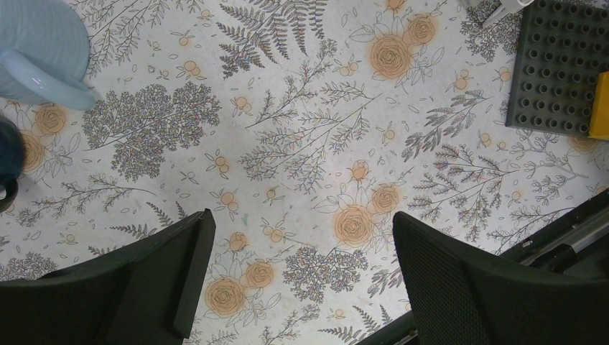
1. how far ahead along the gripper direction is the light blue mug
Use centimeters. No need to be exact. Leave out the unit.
16
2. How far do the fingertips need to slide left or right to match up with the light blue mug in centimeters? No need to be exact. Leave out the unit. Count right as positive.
-20
